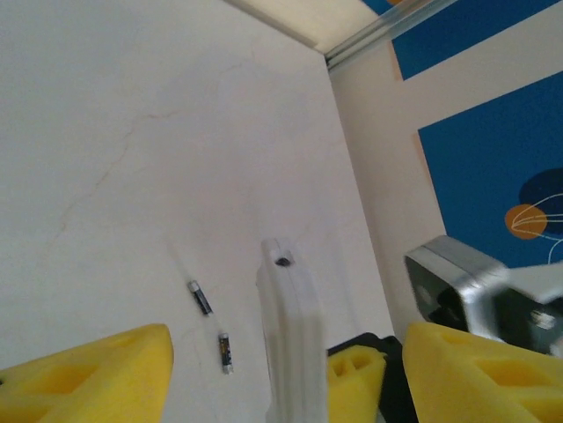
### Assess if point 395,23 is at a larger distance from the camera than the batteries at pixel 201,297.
yes

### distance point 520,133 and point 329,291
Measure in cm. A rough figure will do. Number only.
44

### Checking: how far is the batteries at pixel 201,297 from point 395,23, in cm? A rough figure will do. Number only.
68

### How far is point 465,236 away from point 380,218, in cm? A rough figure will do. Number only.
18

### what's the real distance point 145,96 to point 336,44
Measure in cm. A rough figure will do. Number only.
54

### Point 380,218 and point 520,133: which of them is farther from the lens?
point 380,218

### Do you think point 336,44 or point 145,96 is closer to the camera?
point 145,96

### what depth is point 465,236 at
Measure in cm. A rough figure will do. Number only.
67

